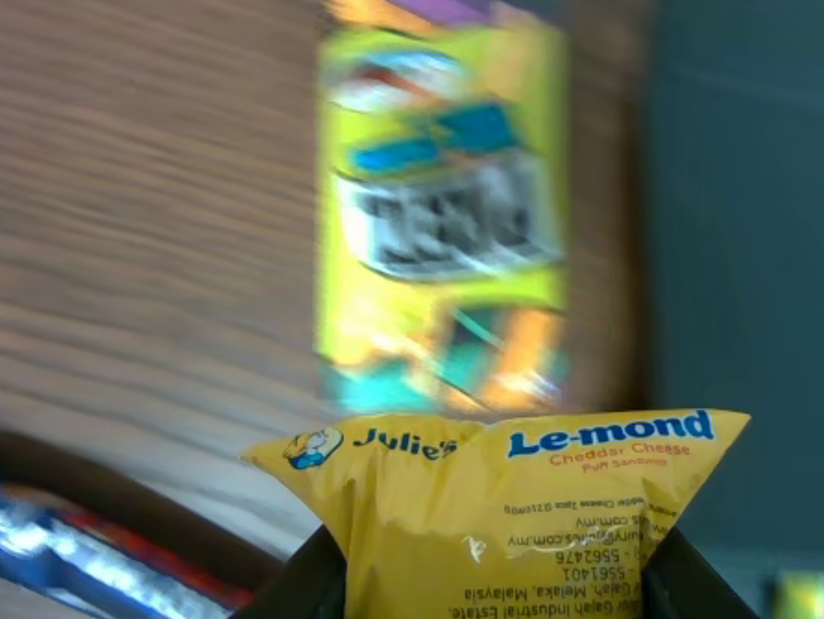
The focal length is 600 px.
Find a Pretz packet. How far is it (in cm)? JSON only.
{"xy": [442, 159], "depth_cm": 19.1}
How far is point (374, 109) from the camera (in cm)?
18.6
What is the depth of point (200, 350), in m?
0.212
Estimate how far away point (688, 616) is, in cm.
6.1
